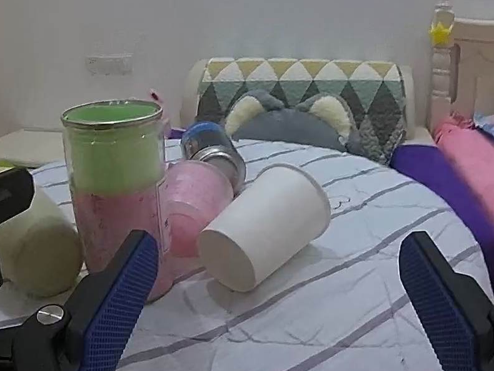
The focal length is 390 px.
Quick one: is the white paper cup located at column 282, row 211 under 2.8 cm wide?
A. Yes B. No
B. No
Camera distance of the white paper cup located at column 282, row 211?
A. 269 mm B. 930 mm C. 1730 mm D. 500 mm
A. 269 mm
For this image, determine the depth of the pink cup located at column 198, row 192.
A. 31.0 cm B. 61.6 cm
A. 31.0 cm
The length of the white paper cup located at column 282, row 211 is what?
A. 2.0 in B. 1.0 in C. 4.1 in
C. 4.1 in
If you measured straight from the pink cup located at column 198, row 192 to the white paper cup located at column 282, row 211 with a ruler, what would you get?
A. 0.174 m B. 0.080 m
B. 0.080 m
